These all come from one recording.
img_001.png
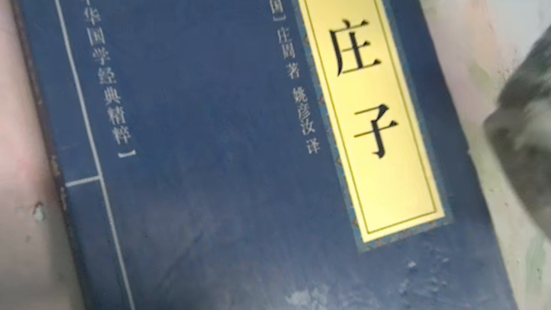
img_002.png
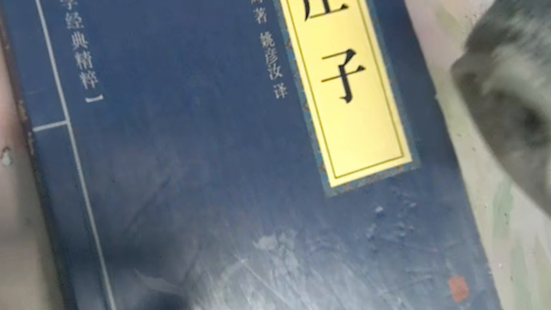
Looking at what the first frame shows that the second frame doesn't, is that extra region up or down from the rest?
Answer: Up
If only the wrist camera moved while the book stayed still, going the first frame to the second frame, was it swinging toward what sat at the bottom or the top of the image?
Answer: The bottom
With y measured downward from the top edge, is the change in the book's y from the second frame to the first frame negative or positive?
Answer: Positive
